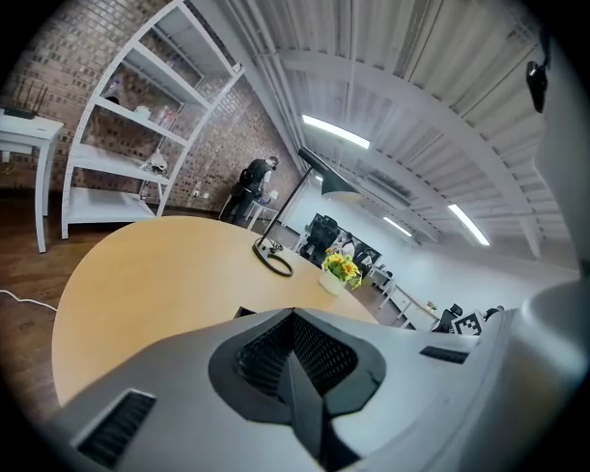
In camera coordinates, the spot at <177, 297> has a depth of 0.22 m.
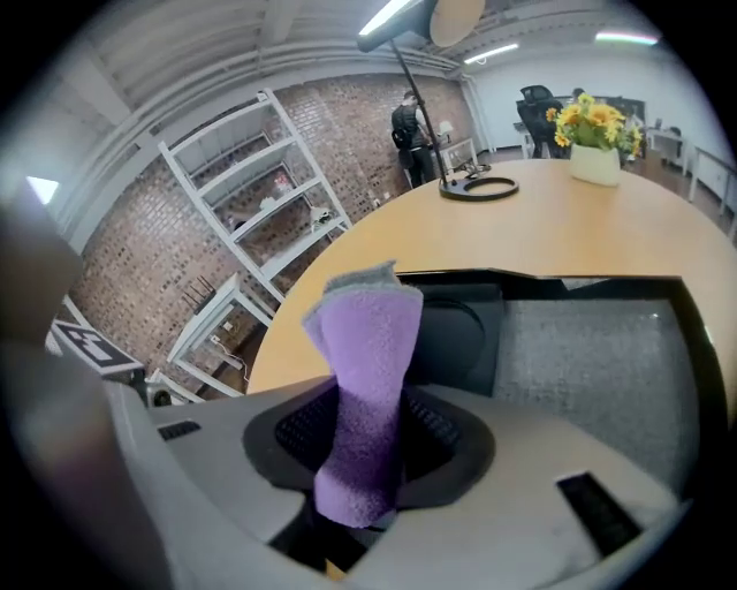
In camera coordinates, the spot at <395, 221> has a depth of 0.41 m.
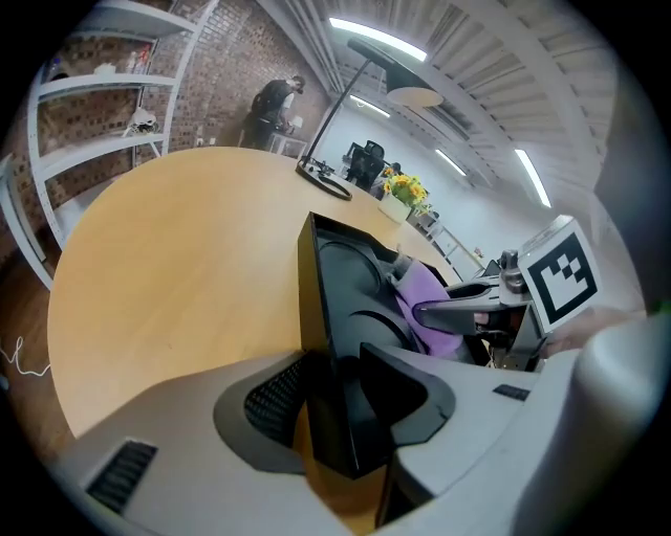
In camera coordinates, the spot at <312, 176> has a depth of 0.43 m.
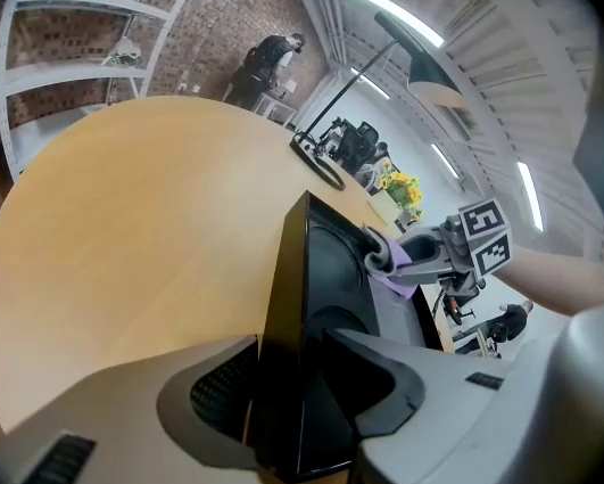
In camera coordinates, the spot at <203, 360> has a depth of 0.06 m.
